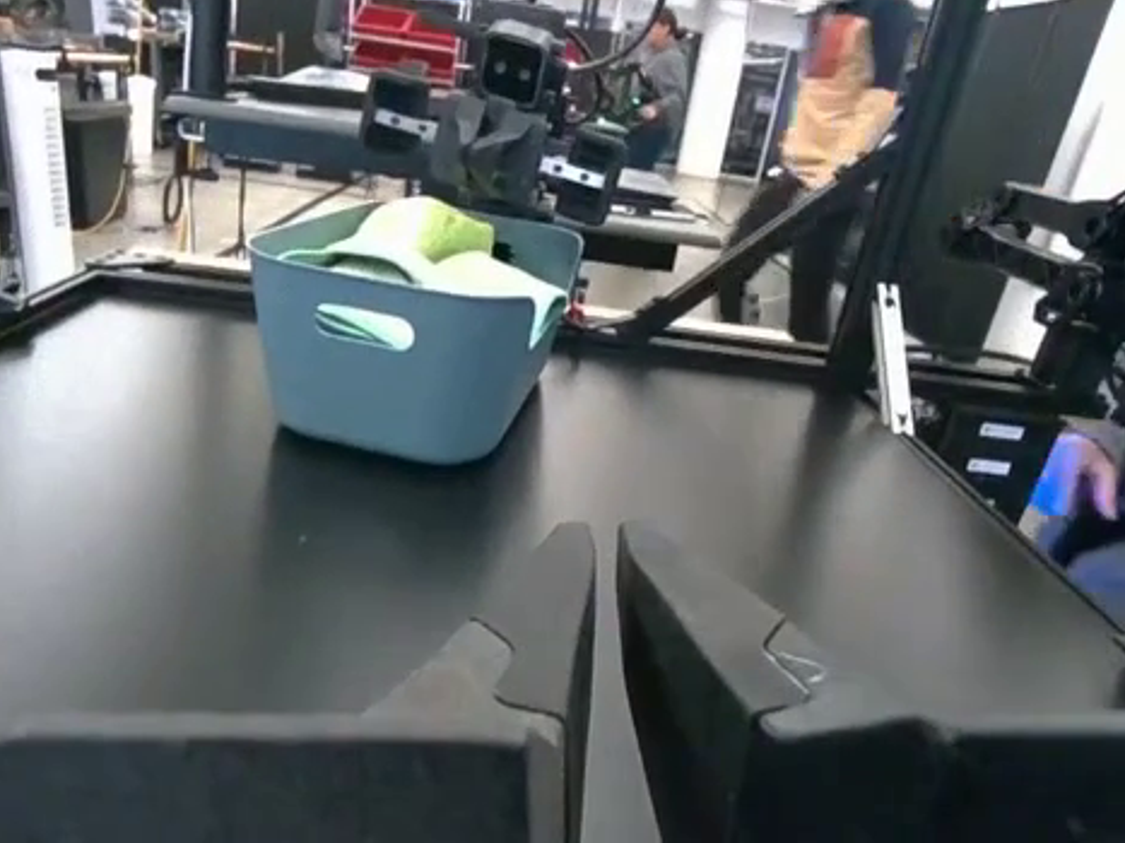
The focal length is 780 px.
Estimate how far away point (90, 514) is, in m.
0.399
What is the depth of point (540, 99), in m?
0.555
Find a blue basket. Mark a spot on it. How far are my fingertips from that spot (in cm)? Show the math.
Where the fingertips would meet: pixel (607, 555), depth ≈ 11.0 cm
Blue basket: pixel (422, 401), depth ≈ 46.3 cm
Ahead = object depth − fingertip depth = 46.3 − 11.0 = 35.3 cm
Right of the fingertips ≈ -7.6 cm
Down from the fingertips ≈ -2.9 cm
Distance = √(ahead² + right² + down²) = √(35.3² + (-7.6)² + (-2.9)²) = 36.2 cm
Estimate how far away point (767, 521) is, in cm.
49.0
